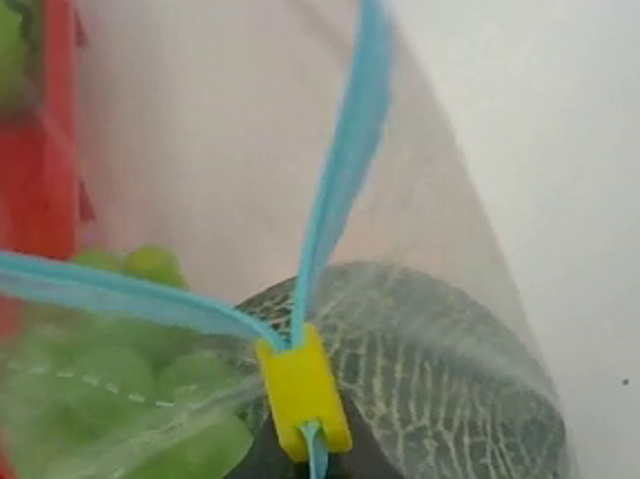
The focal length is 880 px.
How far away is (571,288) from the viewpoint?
1.468ft

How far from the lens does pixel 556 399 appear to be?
15.95 inches

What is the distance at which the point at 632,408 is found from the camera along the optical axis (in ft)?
1.331

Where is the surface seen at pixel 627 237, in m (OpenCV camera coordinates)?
(0.165, -0.001, 0.466)

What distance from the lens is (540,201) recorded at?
0.482m

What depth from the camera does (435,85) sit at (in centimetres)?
54.0

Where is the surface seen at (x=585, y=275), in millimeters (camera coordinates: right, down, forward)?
(138, 19, 452)

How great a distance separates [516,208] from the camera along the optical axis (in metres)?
0.481

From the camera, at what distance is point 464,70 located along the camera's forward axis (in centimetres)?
54.7

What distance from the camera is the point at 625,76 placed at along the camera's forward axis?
0.537 m

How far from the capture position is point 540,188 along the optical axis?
0.488m

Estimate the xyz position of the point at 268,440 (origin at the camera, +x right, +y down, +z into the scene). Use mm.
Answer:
(-7, 27, 117)
